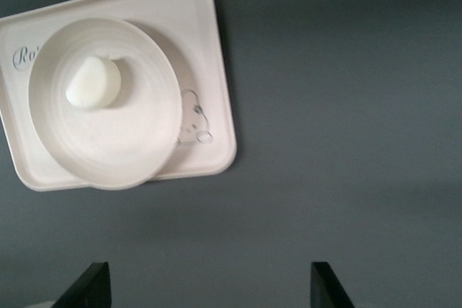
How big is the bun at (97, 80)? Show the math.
Physical size: about 6.1 cm
Endpoints: (84, 109), (107, 59)
Apparent size = sqrt((107 - 84)^2 + (109 - 59)^2) = 55 px
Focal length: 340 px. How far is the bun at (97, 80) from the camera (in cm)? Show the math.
Depth = focal length * physical size / apparent size = 340 * 6.1 / 55 = 37.7 cm
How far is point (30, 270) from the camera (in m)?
0.501
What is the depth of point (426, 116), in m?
0.349
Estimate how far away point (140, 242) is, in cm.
45.2
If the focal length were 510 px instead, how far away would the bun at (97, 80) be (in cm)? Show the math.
Depth = focal length * physical size / apparent size = 510 * 6.1 / 55 = 56.6 cm
